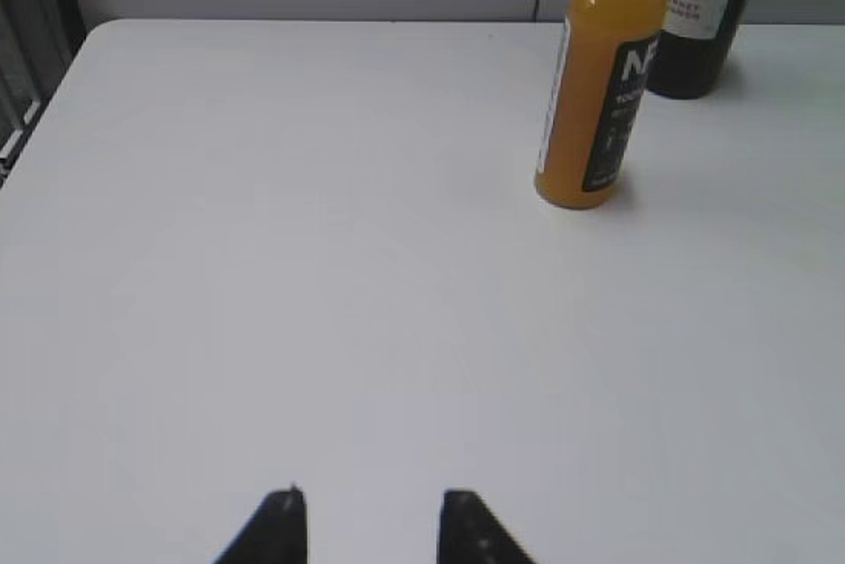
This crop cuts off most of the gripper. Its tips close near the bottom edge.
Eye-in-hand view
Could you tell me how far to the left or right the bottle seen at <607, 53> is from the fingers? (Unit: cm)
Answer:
Should be 12.2 cm to the right.
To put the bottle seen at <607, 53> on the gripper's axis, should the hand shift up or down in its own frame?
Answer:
Move up.
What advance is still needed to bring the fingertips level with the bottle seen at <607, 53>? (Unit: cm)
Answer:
30.9 cm from the fingertips.
